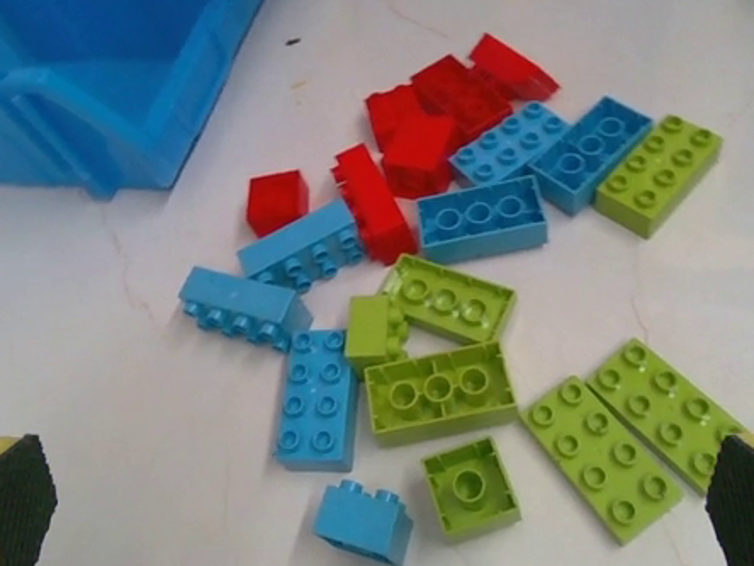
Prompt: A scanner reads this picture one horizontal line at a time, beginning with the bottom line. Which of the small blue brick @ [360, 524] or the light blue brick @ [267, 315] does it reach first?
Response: the small blue brick

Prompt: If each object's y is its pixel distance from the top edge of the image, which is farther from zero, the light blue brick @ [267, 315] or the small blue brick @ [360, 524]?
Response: the small blue brick

